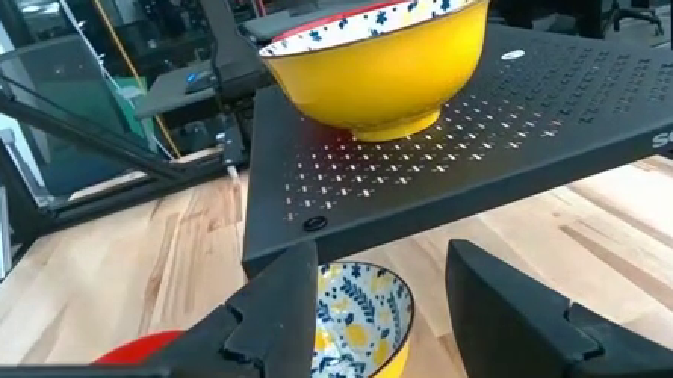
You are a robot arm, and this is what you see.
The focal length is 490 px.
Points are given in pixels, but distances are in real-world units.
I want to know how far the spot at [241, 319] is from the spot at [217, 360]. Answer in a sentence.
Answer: distance from the spot at [241, 319] to the spot at [217, 360] is roughly 0.4 inches
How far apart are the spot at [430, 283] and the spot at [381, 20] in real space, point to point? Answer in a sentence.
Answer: The spot at [430, 283] and the spot at [381, 20] are 8.0 inches apart.
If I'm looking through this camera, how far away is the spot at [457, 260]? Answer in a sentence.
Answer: From the lens, the spot at [457, 260] is about 3.8 inches away.
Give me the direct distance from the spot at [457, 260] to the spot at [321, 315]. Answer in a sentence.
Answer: Taking depth into account, the spot at [457, 260] and the spot at [321, 315] are 10.3 inches apart.
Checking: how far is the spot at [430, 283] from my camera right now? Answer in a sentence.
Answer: The spot at [430, 283] is at a depth of 15.2 inches.
